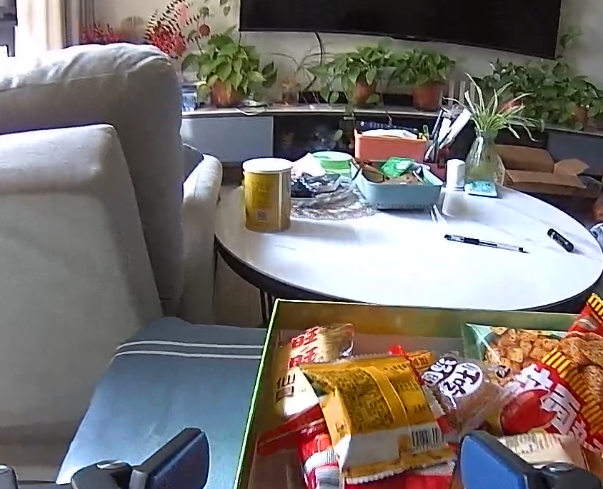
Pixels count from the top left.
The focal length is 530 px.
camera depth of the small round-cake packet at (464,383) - 27.6 cm.
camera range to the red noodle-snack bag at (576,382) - 27.5 cm.
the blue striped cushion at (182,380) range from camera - 38.8 cm.
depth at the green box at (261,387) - 28.4 cm.
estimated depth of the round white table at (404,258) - 84.7 cm.
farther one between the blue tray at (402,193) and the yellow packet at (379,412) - The blue tray.
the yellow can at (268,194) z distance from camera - 92.5 cm.
